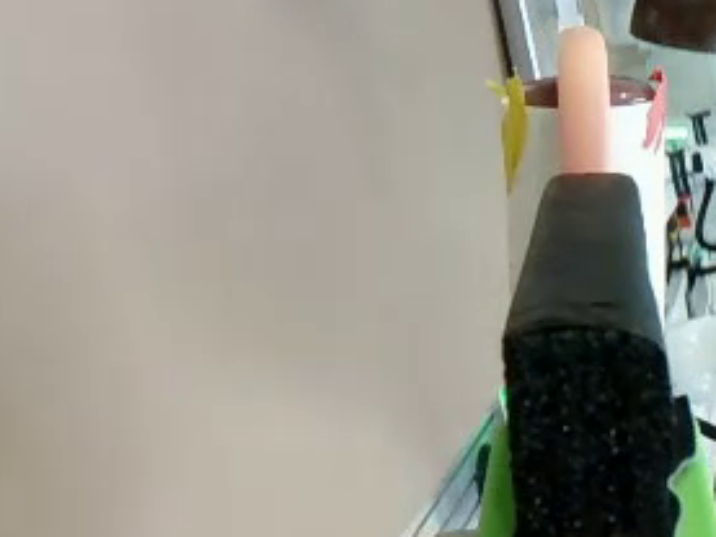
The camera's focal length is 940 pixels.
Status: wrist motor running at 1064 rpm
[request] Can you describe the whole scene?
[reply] A smooth beige surface fills most of the left side of the view. On the right, a black speckled piece with a dark tapered end and a pinkish rod stands in front of a white object with a brown top and yellow and red bits at its edges. Bright green parts show near the bottom, and a cluttered, blurry background is visible at the far right.
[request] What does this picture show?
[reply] A close view of a dark, tapered tool with a peach-pink tip, in front of a white object with a brown top, beside a plain beige surface.
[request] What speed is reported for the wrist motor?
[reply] 1064 rpm
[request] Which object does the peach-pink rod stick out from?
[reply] The dark tapered sleeve
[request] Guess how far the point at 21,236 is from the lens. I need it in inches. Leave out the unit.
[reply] 12.3
